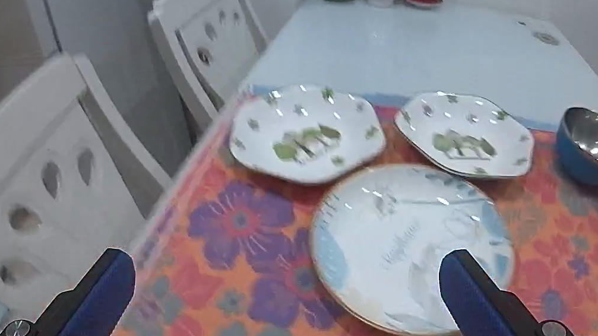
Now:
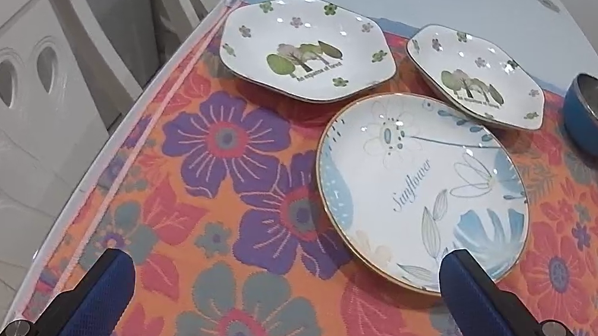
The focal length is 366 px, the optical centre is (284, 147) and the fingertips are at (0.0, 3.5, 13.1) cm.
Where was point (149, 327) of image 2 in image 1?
out of view
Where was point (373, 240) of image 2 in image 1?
[363, 295]
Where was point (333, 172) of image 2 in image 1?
[329, 241]
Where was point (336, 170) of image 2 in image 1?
[332, 239]
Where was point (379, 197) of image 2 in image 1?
[370, 257]
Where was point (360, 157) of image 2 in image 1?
[354, 225]
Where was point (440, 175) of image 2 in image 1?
[429, 232]
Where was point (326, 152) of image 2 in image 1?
[320, 225]
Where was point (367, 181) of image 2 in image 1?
[360, 245]
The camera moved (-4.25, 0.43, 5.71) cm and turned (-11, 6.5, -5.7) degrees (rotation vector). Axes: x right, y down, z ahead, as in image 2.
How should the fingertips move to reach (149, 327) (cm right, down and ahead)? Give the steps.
Match in image 1: out of view, so can't triangulate
Depth by eye ~ 21.2 cm
Right of the camera ~ -9.1 cm
Down from the camera ~ 12.1 cm
From the fingertips = (right, down, depth) - fingertips = (-9.1, 12.1, 21.2) - (0.0, 3.5, 13.1) = (-9.1, 8.6, 8.1) cm
Between the fingers? no
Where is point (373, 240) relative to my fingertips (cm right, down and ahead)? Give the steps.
Match in image 1: (363, 295)
Lens distortion: significant, but it mostly cancels in the depth
Corrected for the turn = (363, 295) rotated by (11, -6.5, 5.7) degrees = (307, 221)
Parallax in x = 307 - 373 = -66 px
Pixels from centre = 307 - 284 = 23 px
Depth = (focal length * move right - pixels from centre * move ahead) / parallax = (366 * (-4.25) - 23 * 5.71) / (-66) = (-1555.5 - 131.33) / (-66) = -1686.83 / (-66) = 25.6 cm
Right of the camera ~ 6.5 cm
Down from the camera ~ 6.8 cm
From the fingertips = (right, down, depth) - fingertips = (6.5, 6.8, 25.6) - (0.0, 3.5, 13.1) = (6.5, 3.3, 12.5) cm
Between the fingers? no
